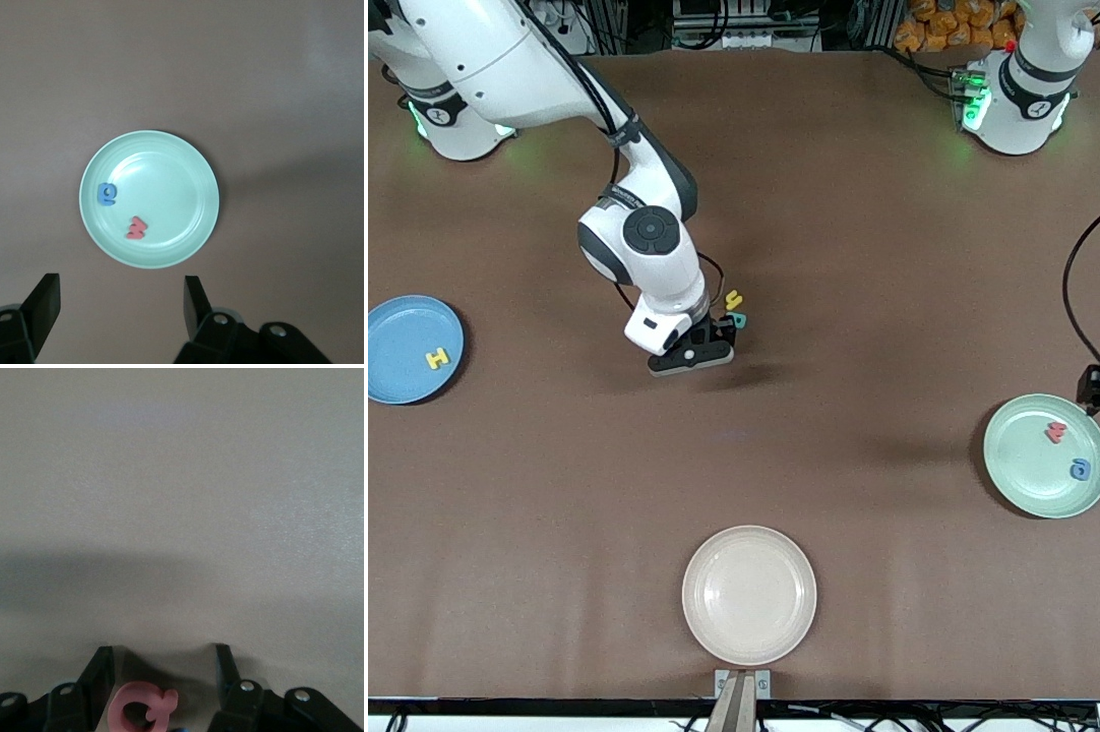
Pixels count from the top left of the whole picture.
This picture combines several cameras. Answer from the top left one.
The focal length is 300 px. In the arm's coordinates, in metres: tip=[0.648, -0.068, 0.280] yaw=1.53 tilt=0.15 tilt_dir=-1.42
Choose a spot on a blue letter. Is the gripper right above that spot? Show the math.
Blue letter: pixel (108, 194)
Where the gripper would land: (160, 205)
Error right in the picture ≈ -0.080 m
Error up in the picture ≈ 0.016 m
Picture right, in the arm's axes = (cos(yaw), sin(yaw)) = (cos(1.53), sin(1.53)) = (0.041, 0.999)
Picture up, in the arm's axes = (-sin(yaw), cos(yaw)) = (-0.999, 0.041)
Move = error right × picture right + error up × picture up = -0.080 × (0.041, 0.999) + 0.016 × (-0.999, 0.041) = (-0.019, -0.079) m
New position = tip + move = (0.648, -0.068) + (-0.019, -0.079) = (0.629, -0.147) m
Distance to move = √((-0.019)² + (-0.079)²) = 0.081 m
Lined up (within 0.02 m)? 0.081 ≥ 0.02, so no
